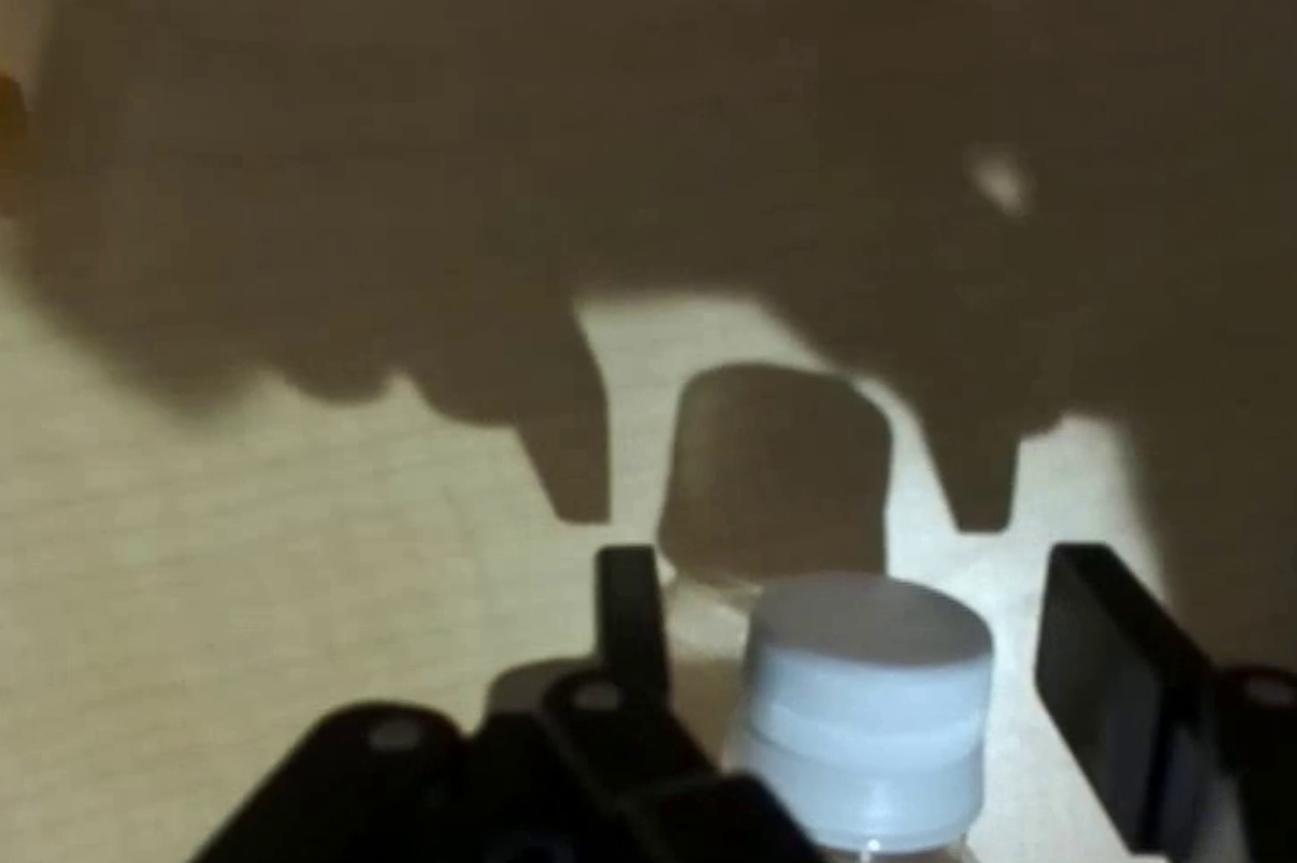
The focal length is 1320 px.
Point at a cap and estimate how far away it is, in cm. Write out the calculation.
Location: (869, 649)
Endpoints: (851, 848), (871, 576)
Apparent span = √((871 − 851)² + (848 − 576)²) = 273 px
True span ≈ 3.5 cm
Depth = focal length × true span / apparent span = 1320 × 3.5 / 273 = 16.9 cm
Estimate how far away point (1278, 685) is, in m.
0.127
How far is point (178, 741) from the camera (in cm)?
21.3
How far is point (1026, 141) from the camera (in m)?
0.180
